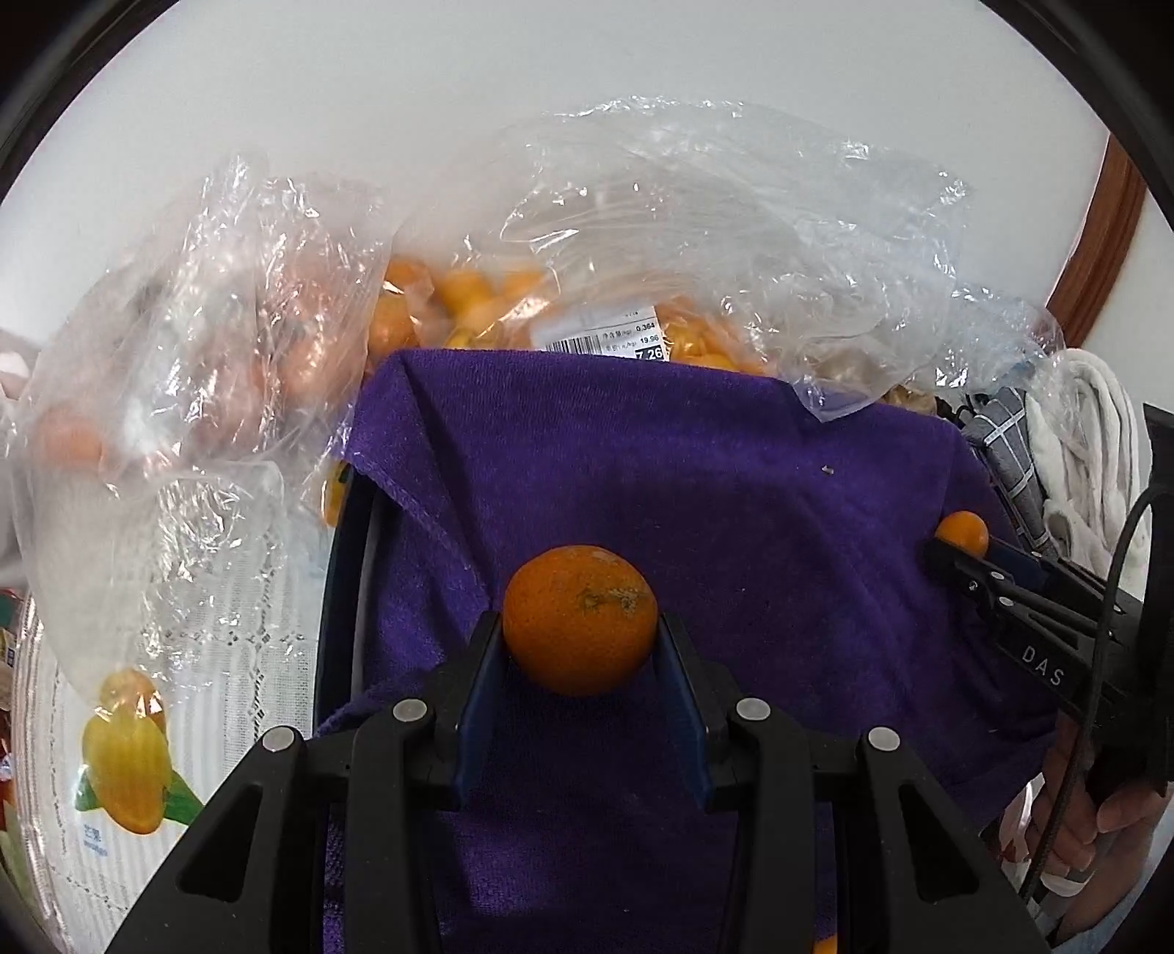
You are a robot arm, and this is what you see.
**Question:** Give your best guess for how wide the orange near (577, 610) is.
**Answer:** Just about 38mm.

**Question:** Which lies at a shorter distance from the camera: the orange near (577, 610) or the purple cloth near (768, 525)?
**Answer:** That's the orange.

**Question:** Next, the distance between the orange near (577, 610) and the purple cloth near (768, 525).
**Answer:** Somewhere around 108mm.

